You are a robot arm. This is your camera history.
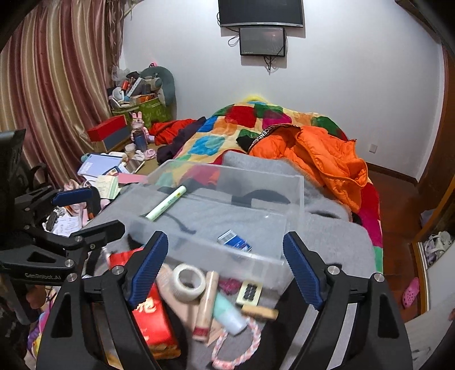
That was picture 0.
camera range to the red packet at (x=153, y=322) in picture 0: 132 millimetres.
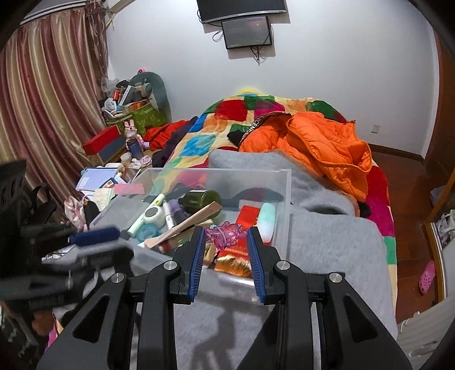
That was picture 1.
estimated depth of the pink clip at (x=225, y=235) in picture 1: 123 millimetres.
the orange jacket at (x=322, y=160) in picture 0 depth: 398 millimetres.
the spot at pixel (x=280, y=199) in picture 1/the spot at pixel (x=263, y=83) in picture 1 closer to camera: The spot at pixel (x=280, y=199) in picture 1.
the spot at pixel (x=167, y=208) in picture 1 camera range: 303 millimetres.
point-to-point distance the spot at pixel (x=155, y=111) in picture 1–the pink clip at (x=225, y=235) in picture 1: 1888 millimetres.
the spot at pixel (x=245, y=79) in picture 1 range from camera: 1392 millimetres.
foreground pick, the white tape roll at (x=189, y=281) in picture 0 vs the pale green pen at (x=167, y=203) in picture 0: The white tape roll.
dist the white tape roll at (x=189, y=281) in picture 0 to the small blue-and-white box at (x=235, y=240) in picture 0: 97 millimetres.
